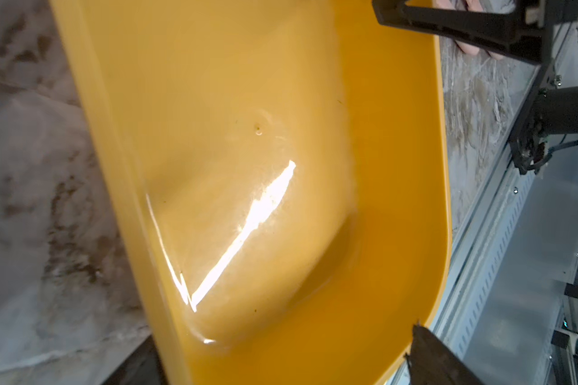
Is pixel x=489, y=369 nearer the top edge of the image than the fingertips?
No.

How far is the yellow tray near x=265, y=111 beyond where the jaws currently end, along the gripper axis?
98 mm.

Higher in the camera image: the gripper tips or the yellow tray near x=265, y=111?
The yellow tray near x=265, y=111 is higher in the camera image.

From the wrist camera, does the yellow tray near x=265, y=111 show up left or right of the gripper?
The yellow tray near x=265, y=111? left.

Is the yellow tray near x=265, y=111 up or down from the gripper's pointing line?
It's up in the gripper's frame.

